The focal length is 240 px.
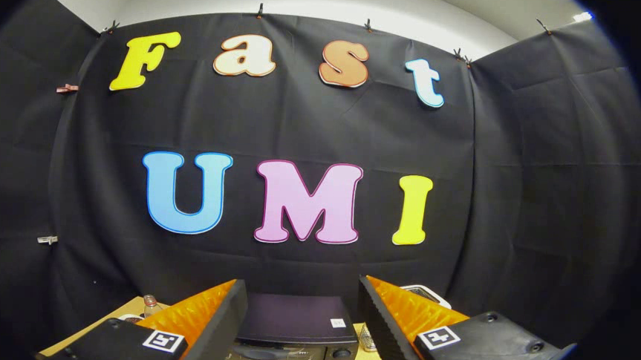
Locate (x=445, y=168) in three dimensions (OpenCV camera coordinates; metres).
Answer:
(0.528, -0.051, 0.912)

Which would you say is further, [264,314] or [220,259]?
[220,259]

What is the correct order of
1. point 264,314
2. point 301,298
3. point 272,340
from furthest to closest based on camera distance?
point 301,298 > point 264,314 > point 272,340

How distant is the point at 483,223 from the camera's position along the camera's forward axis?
2.943 feet

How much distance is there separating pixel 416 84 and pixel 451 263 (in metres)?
0.918

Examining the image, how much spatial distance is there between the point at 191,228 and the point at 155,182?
22.5 centimetres

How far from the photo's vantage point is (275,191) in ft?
2.528

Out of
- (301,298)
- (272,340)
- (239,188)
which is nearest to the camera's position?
(272,340)

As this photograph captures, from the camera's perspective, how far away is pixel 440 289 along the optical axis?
0.893 metres

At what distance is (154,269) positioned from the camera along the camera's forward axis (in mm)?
668

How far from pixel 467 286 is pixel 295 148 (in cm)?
107.4

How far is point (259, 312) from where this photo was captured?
487 millimetres

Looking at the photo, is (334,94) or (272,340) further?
(334,94)

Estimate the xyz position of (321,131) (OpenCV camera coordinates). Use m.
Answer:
(0.004, -0.193, 0.809)

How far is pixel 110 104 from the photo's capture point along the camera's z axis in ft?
2.123

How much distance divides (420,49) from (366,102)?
20.73 inches

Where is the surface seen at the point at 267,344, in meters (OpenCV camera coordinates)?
(-0.096, 0.369, 0.346)

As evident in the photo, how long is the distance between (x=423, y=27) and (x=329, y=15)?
56.7cm

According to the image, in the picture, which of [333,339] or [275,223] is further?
[275,223]

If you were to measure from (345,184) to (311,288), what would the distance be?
1.463ft

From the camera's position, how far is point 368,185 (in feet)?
2.746

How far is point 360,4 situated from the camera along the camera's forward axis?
2.971 feet

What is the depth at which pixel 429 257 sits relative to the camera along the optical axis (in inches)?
34.64
